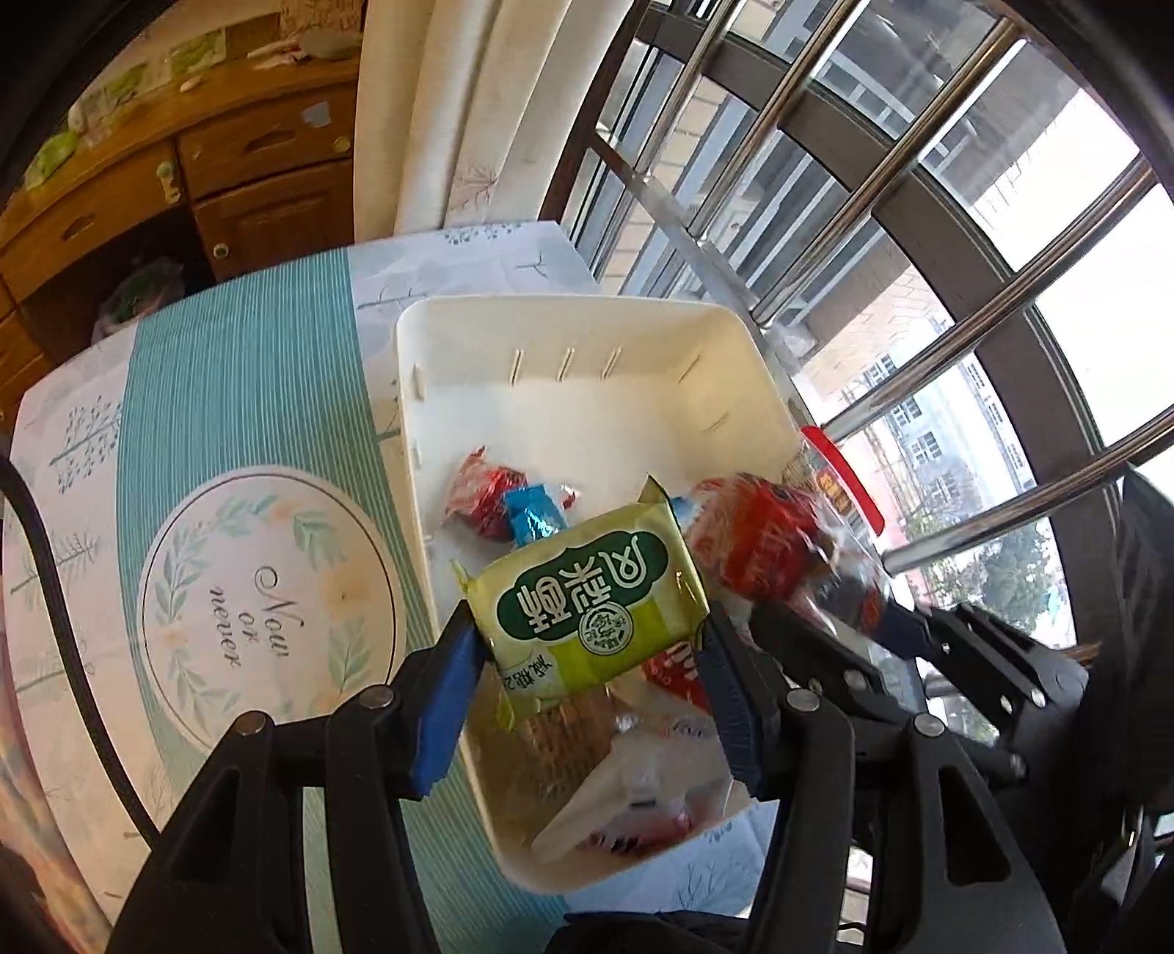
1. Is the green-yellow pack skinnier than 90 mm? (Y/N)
Y
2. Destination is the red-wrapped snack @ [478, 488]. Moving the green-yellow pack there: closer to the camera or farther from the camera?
Farther
